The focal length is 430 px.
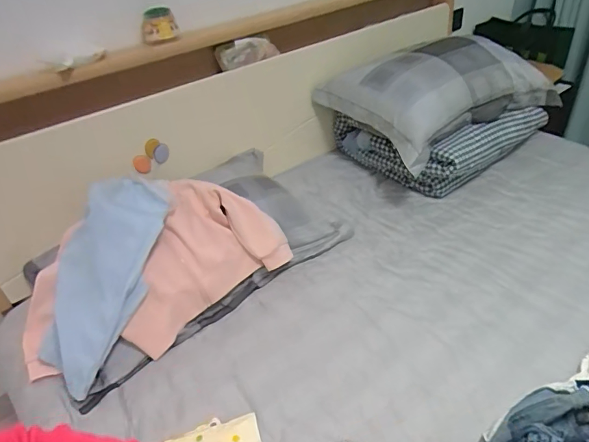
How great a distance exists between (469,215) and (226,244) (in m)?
0.72

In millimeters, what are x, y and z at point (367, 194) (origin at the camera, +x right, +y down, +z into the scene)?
(239, -89, 1421)

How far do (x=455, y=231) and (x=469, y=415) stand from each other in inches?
21.00

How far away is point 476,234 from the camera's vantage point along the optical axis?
1.21 m

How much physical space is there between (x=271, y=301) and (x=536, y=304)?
615 millimetres

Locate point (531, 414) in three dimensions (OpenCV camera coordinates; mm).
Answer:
(378, 308, 689)

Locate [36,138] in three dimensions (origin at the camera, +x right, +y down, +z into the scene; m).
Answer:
(-0.606, -0.193, 1.015)

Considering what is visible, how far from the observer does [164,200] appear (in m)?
1.02

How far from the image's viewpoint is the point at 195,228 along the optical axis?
1040mm

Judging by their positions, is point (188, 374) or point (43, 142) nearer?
point (188, 374)

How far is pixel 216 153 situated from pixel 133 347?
679 mm

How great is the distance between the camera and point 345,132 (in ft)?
5.33

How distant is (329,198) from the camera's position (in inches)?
54.98

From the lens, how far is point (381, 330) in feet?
3.17

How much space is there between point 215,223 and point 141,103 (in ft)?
1.28

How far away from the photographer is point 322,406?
82.1 centimetres

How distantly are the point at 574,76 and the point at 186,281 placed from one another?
7.547 feet

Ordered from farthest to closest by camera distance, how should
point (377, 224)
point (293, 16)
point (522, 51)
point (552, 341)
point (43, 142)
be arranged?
point (522, 51), point (293, 16), point (377, 224), point (43, 142), point (552, 341)

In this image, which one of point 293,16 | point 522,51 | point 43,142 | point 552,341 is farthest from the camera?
point 522,51

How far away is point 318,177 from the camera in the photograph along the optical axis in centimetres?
150.2

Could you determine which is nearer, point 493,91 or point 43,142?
point 43,142

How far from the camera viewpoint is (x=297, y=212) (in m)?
1.20
